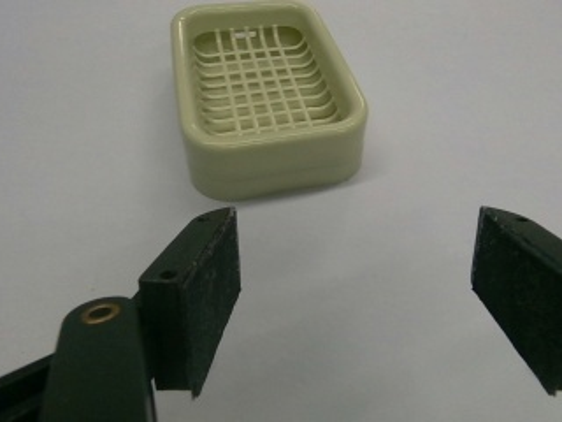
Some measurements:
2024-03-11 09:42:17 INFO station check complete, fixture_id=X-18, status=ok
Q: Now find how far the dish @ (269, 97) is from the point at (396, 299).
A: 123 mm
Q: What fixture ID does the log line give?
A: X-18
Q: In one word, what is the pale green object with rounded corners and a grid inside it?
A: Dish
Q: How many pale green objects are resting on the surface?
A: There is one pale green object.
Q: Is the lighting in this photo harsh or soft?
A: Soft and fairly even
